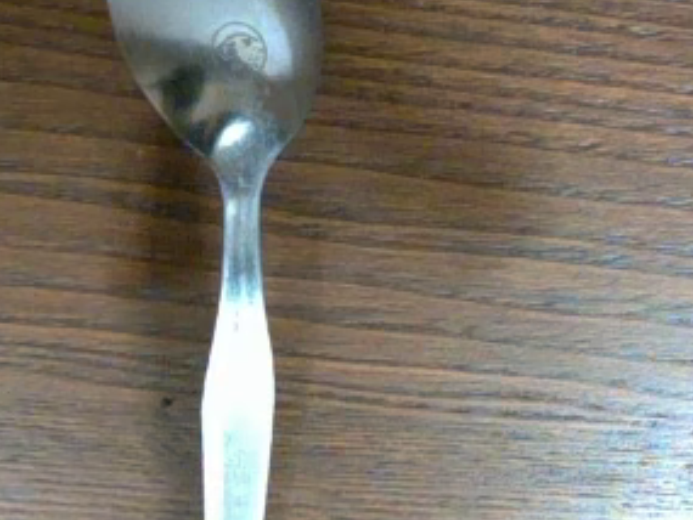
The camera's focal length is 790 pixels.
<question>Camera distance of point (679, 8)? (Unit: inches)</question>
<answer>Around 4.3 inches.</answer>
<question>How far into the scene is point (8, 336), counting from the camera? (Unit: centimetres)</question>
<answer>Looks like 12.0 centimetres.</answer>
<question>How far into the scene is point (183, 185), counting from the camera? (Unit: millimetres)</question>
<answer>Its depth is about 114 millimetres.</answer>
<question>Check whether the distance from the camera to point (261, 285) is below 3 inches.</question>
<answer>no</answer>
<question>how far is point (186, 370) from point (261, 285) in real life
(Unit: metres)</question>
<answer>I get 0.018 metres.</answer>
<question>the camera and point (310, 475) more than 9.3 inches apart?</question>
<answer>no</answer>
